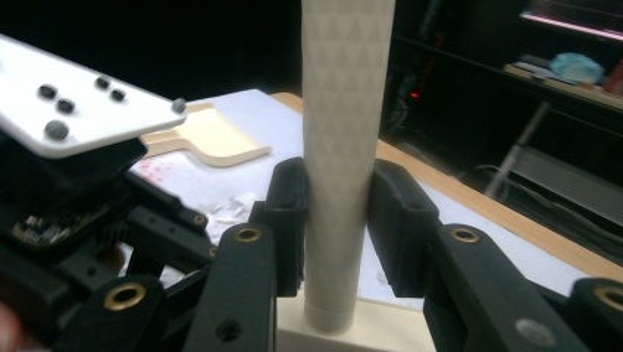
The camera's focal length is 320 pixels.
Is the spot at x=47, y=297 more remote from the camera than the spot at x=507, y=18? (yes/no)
no
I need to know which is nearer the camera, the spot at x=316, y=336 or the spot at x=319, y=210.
the spot at x=319, y=210
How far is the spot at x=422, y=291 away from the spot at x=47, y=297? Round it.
5 in
